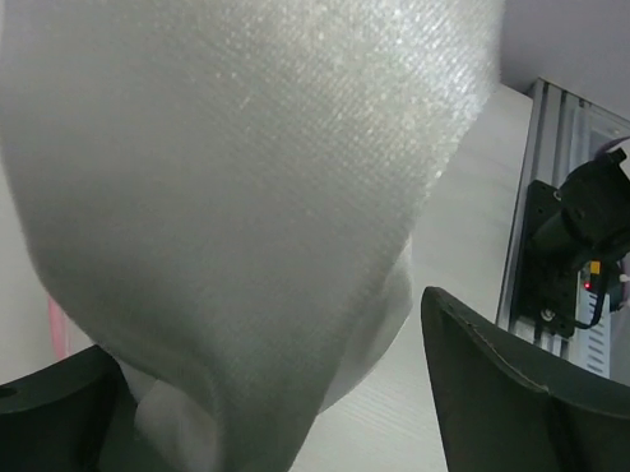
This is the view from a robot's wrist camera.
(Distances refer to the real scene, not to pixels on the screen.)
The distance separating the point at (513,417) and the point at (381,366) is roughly 39 cm.
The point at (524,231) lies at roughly 58 cm from the camera.
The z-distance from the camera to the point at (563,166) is 66 cm.
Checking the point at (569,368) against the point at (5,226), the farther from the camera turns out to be the point at (5,226).
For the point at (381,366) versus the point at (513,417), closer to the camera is the point at (513,417).
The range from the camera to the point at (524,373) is 8 cm.
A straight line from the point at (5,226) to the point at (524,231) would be 53 cm long.
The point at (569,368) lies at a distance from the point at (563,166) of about 65 cm.
